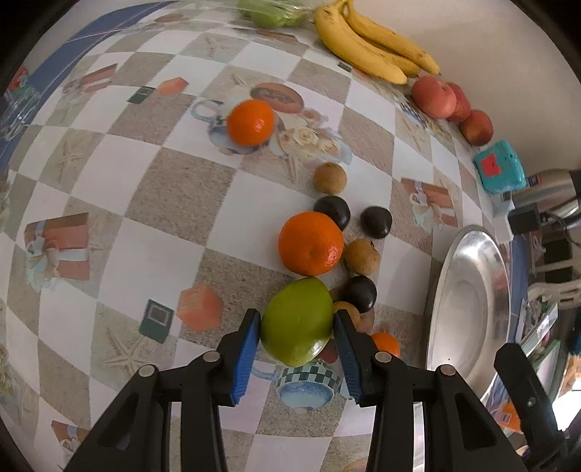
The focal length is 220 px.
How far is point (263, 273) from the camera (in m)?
0.146
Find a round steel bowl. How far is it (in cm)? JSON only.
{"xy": [468, 305], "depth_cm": 21.5}
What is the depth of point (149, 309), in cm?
11.8
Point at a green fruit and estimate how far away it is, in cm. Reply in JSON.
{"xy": [297, 320], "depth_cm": 11.3}
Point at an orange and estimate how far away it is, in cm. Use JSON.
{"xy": [309, 240], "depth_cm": 12.3}
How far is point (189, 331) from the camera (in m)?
0.125
